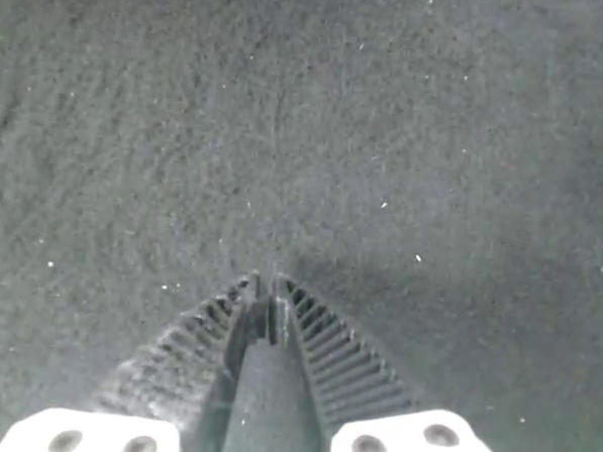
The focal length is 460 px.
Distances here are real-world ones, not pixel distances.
<question>How far is the point at 114,202 away from the point at 160,180? Tell me briefly.</question>
<answer>My estimate is 0.015 m.</answer>
<question>How far is the point at 91,61 away from the point at 556,291? Tell me briefly.</question>
<answer>My estimate is 0.166 m.</answer>
<question>How far is the point at 346,248 away from the point at 310,327? Tell me briefly.</question>
<answer>My estimate is 0.036 m.</answer>
<question>From this vantage point, how far off is the point at 310,327? Tell me briefly.</question>
<answer>Around 0.109 m.</answer>
<question>Is the camera more than 0.3 m away from the point at 91,61? Return a boolean.</question>
<answer>False</answer>
